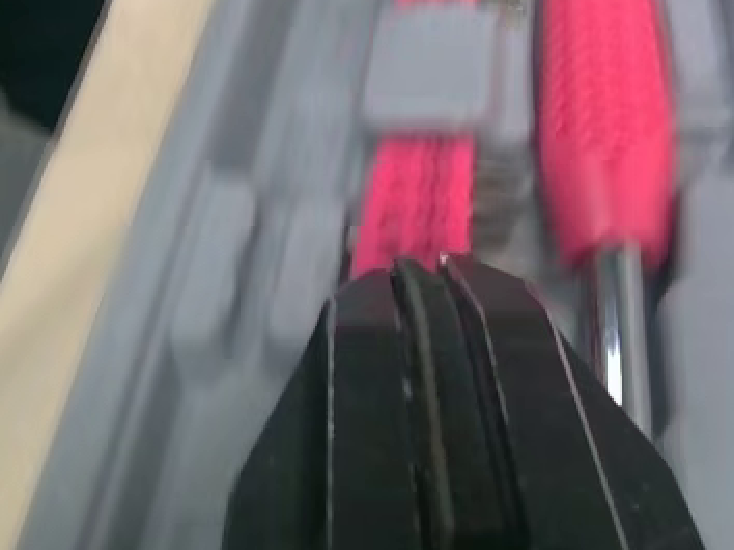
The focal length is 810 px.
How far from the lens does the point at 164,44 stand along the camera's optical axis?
0.161m

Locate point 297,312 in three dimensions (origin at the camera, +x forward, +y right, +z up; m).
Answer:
(0.111, -0.009, -0.005)

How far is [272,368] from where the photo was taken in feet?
0.365

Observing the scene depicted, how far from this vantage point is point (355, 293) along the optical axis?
8.4 cm

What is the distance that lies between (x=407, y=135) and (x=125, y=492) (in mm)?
63

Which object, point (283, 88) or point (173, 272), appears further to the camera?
point (283, 88)

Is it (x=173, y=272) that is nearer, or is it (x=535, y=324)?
(x=535, y=324)

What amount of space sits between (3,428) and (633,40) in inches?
4.40

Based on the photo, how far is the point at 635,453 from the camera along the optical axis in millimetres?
64

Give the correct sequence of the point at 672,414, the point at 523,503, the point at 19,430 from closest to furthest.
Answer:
the point at 523,503 < the point at 672,414 < the point at 19,430

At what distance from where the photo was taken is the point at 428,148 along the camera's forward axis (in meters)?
0.122

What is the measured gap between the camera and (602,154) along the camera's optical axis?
4.52 inches

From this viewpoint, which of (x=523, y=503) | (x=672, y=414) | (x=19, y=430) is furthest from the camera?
(x=19, y=430)

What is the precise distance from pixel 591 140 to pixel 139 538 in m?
0.081

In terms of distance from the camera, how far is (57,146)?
15.1cm

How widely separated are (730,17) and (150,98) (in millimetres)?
107

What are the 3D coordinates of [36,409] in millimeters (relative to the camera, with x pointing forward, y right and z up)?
(123, -49, -20)

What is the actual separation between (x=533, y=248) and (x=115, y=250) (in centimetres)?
6.8

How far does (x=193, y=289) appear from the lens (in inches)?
4.64

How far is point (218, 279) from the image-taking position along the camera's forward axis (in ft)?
0.389

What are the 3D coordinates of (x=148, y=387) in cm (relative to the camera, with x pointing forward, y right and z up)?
(11.0, -2.9, -1.5)

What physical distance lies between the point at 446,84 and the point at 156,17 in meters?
0.074
